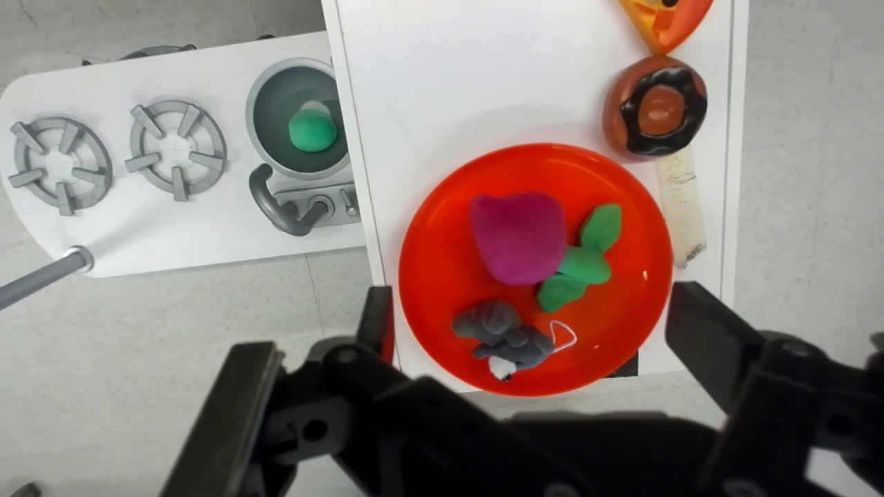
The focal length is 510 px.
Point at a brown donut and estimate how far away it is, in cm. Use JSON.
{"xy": [655, 104], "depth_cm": 30.3}
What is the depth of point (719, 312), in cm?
13.6
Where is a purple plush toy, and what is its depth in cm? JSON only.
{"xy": [520, 230], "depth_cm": 30.9}
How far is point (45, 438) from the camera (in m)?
1.40
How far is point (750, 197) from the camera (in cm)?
113.0
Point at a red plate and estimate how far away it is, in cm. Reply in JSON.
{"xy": [446, 281], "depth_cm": 36.0}
